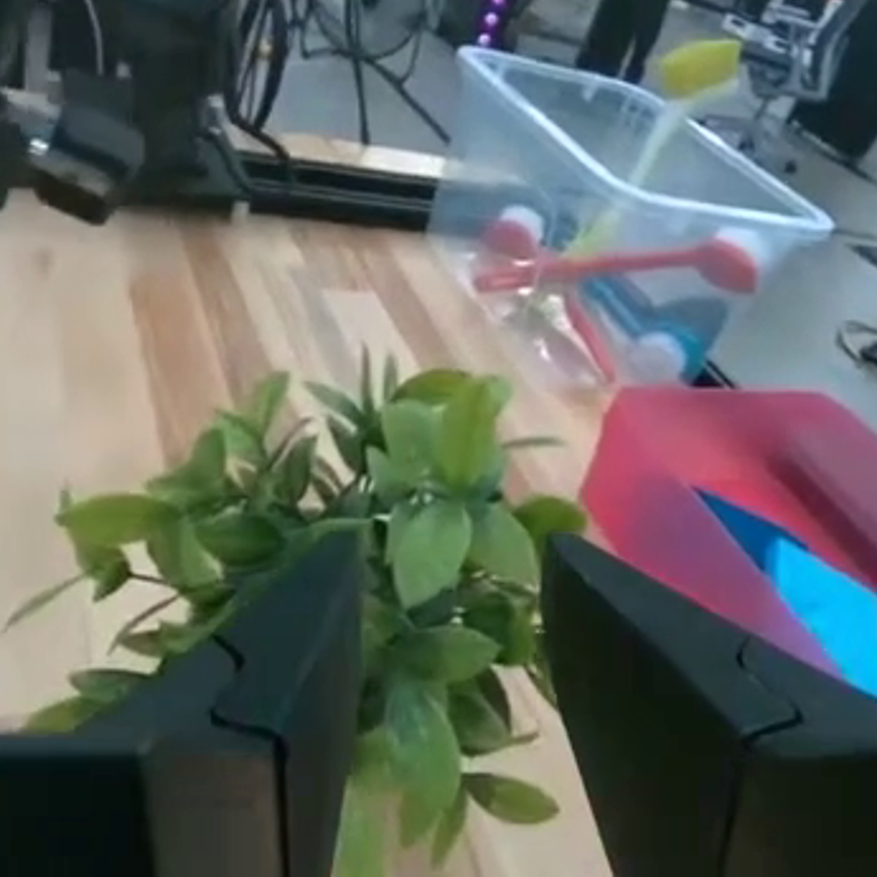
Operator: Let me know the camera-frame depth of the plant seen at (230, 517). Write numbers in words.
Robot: Twenty-one centimetres
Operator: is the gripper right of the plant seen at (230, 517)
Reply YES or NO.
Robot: YES
